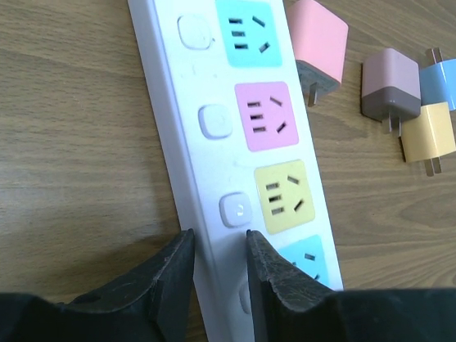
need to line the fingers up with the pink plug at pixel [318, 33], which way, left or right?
Right.
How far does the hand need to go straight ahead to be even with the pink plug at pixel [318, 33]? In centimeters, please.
11.7 cm.
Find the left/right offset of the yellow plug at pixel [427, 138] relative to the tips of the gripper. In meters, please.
0.159 m right.
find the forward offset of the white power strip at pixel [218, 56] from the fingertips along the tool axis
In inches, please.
2.6 in.
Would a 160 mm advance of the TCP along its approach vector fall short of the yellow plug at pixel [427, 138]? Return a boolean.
False
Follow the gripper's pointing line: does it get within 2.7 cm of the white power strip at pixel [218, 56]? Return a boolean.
False
